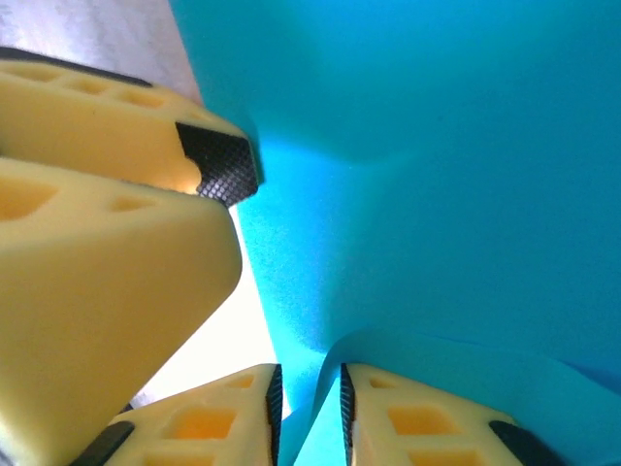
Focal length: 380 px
estimated 3D distance, point (517,426) to point (406,225) - 38 mm
estimated depth of point (114,131) - 80 mm
farther from viewpoint point (517,426) vs point (146,21) - point (146,21)
distance from camera to point (203,430) - 71 mm
point (51,340) distance from lens - 39 mm
point (51,340) to point (203,430) dist - 42 mm
point (406,225) camera depth - 64 mm
